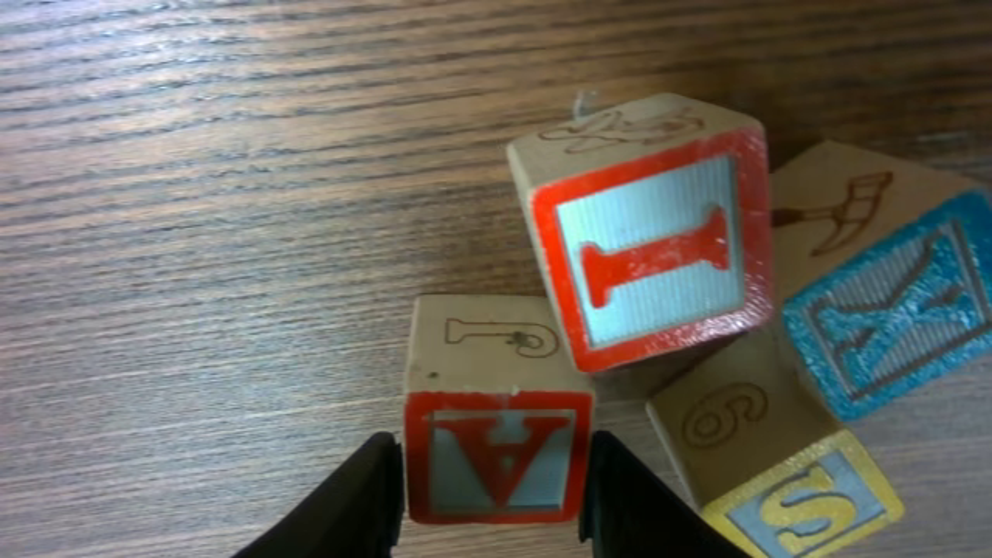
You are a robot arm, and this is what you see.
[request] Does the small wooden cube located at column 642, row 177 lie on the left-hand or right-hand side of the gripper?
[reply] For the small wooden cube located at column 642, row 177, it's right.
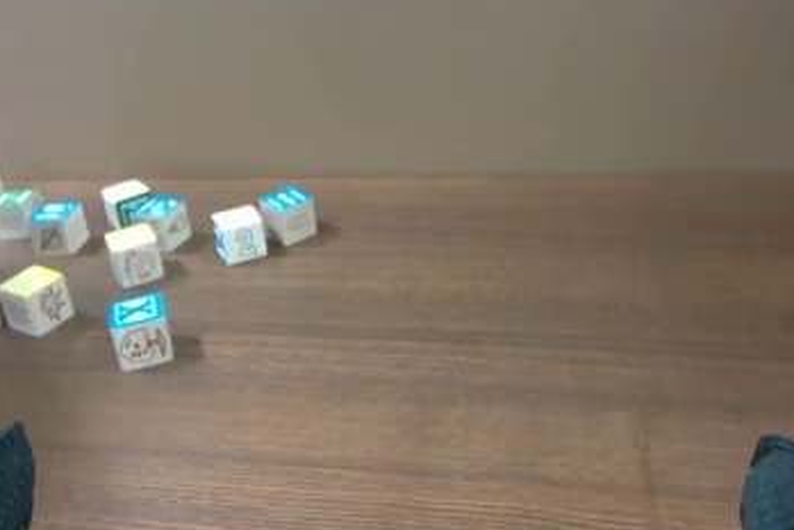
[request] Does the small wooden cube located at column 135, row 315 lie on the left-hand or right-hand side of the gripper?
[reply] For the small wooden cube located at column 135, row 315, it's left.
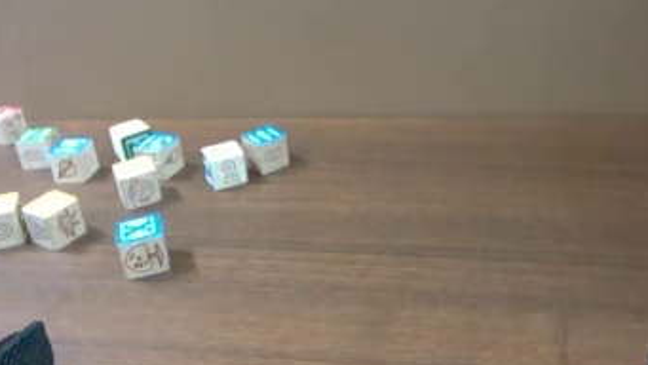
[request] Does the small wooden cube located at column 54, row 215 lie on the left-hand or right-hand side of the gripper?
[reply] For the small wooden cube located at column 54, row 215, it's left.
